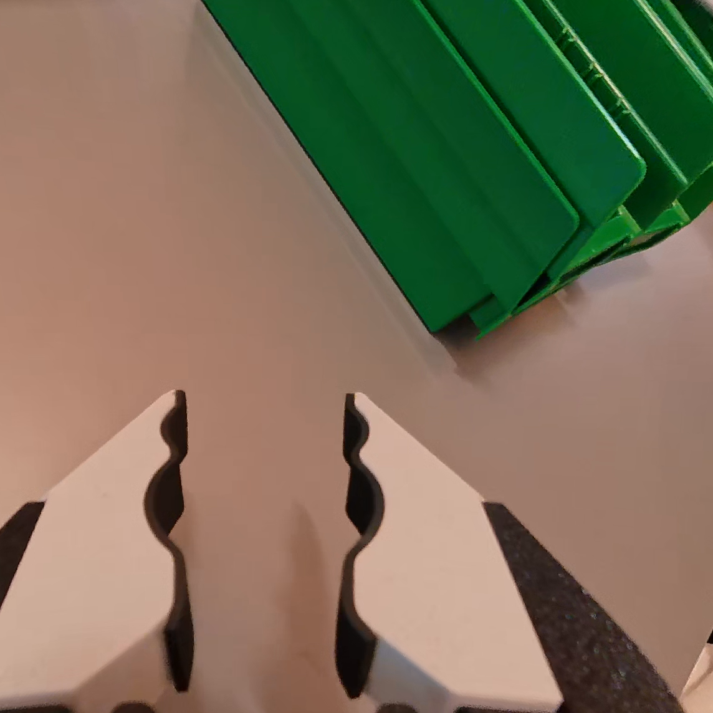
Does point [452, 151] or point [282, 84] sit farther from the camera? point [282, 84]
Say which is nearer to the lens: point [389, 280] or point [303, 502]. point [303, 502]
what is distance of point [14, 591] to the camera 6.2 cm
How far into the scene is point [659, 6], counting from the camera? 41.5 cm
